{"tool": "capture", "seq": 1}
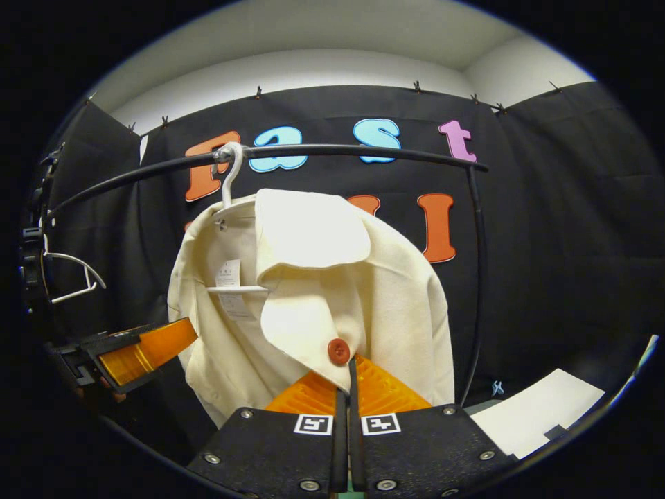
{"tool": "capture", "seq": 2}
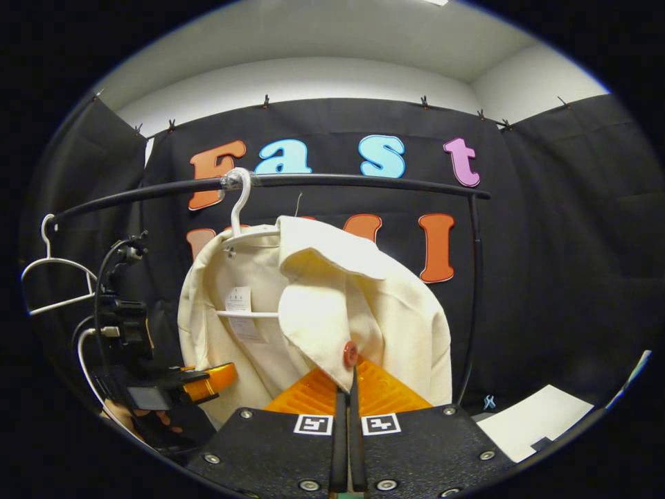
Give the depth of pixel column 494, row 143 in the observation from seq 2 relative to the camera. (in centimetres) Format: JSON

{"estimate_cm": 83.9}

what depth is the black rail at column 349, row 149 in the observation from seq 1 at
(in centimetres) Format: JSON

{"estimate_cm": 27.7}

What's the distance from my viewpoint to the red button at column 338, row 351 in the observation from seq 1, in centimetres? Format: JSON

{"estimate_cm": 11.5}

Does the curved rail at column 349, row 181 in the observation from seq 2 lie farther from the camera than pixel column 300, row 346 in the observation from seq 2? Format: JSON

{"estimate": true}

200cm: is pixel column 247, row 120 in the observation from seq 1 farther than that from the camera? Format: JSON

{"estimate": false}

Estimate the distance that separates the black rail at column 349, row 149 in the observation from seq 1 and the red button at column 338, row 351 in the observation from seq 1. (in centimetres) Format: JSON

{"estimate_cm": 27.6}

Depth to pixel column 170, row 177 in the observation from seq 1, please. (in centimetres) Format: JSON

{"estimate_cm": 81.5}

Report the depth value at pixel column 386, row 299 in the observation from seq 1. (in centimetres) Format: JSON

{"estimate_cm": 14.9}

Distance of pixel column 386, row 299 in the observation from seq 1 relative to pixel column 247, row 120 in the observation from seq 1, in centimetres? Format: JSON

{"estimate_cm": 107.8}

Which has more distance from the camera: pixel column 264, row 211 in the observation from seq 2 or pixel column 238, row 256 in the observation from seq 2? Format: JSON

{"estimate": "pixel column 264, row 211 in the observation from seq 2"}

